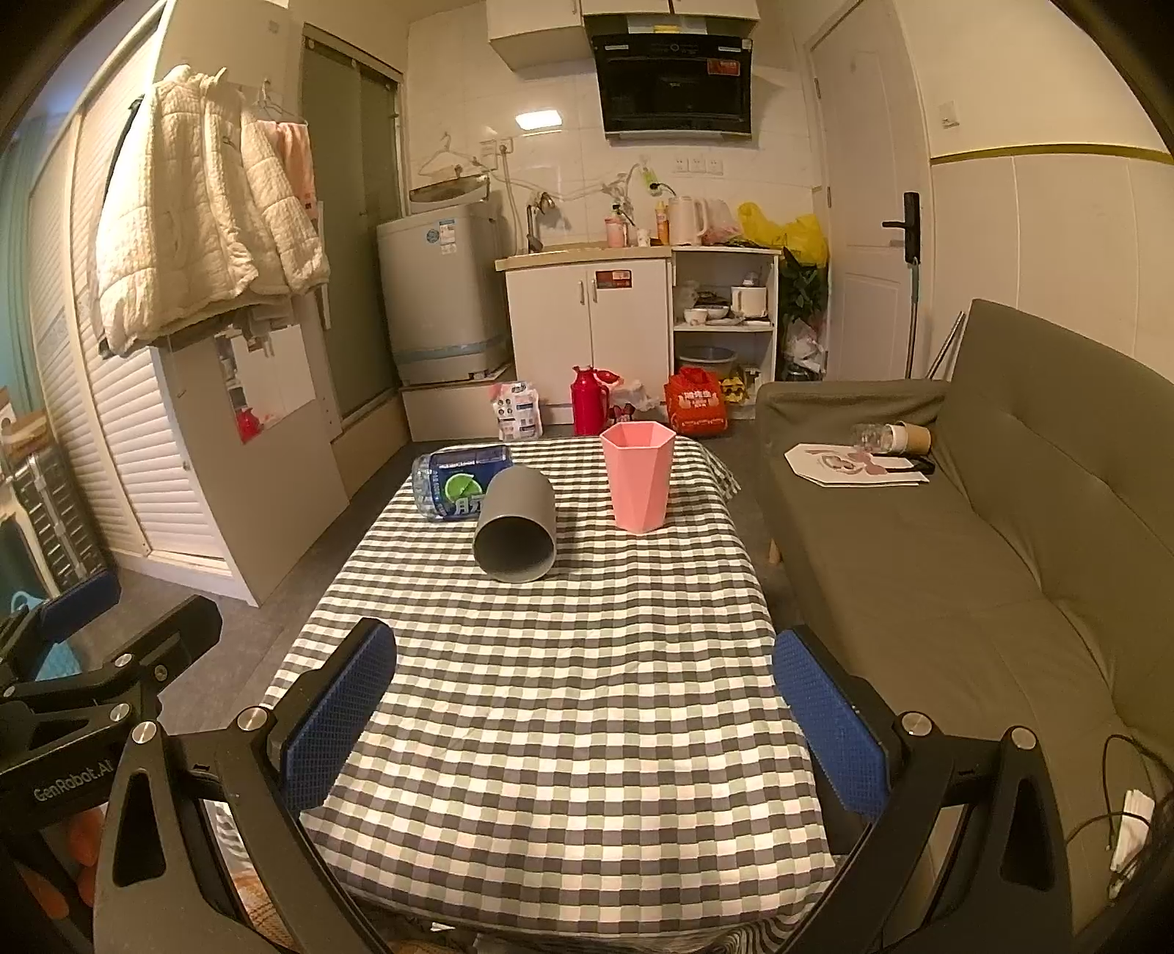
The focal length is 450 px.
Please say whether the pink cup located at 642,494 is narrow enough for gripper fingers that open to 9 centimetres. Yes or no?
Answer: yes
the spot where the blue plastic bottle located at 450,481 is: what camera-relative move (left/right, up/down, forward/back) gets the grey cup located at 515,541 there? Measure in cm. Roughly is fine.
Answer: left by 7 centimetres; up by 6 centimetres; forward by 3 centimetres
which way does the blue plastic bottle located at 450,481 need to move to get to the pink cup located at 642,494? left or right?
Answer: right
